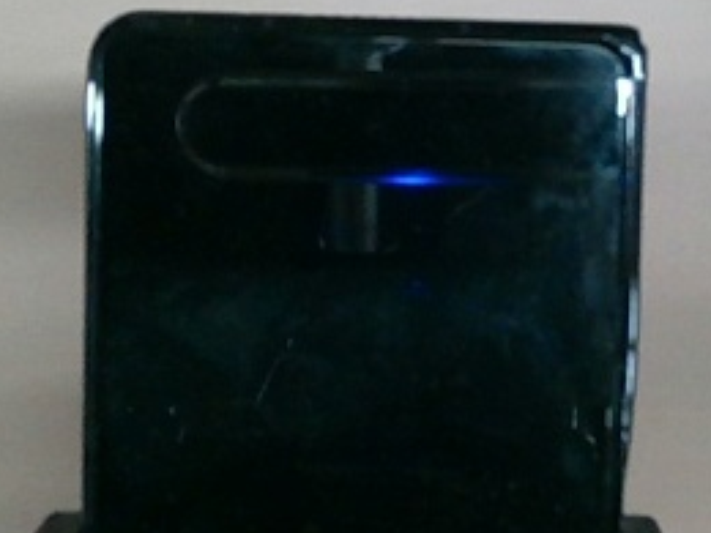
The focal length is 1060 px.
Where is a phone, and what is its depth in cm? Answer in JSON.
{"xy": [362, 225], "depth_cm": 12.8}
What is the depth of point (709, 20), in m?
0.262
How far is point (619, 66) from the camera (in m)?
0.128
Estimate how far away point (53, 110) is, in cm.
25.5
